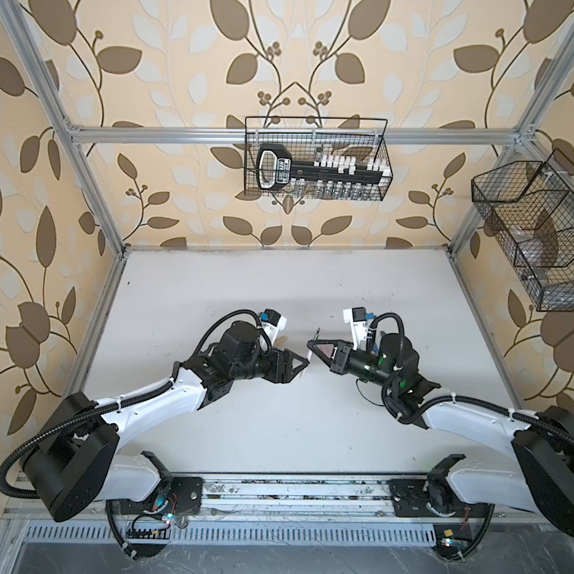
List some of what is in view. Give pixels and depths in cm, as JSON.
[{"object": "black white tool in basket", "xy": [275, 167], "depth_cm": 84.6}, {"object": "aluminium frame back crossbar", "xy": [72, 134], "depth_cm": 92.3}]
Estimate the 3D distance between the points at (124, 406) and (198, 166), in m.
0.74
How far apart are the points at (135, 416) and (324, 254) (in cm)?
87.4
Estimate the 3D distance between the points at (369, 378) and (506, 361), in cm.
56.2
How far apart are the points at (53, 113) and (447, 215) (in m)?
1.17
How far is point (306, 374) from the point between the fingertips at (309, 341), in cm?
7.5
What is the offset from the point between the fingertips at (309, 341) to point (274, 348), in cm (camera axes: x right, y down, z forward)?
-8.0, 0.7, -5.9
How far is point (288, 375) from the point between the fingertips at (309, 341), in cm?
10.9
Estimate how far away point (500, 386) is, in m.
0.91
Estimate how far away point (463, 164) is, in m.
1.01
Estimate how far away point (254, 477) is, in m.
0.78
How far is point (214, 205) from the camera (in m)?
1.13
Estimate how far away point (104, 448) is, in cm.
41.8
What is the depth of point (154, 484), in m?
0.63
